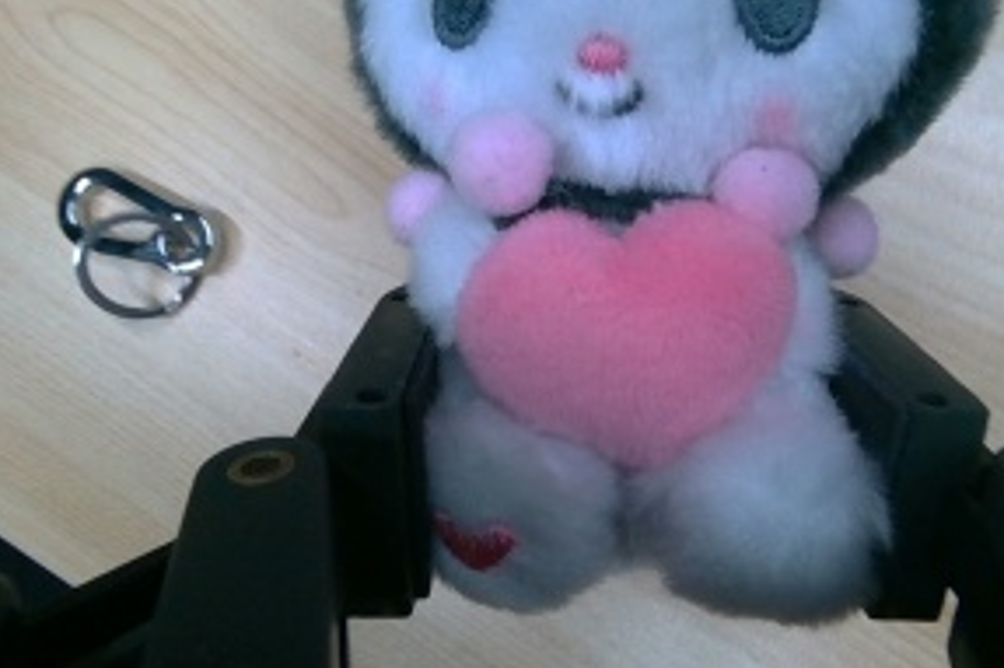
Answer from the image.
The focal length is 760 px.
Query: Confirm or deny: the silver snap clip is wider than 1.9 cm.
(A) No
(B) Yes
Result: (B)
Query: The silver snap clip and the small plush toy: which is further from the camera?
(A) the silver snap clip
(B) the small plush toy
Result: (A)
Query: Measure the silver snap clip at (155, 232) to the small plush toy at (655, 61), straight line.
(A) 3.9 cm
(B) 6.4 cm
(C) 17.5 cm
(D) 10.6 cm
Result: (C)
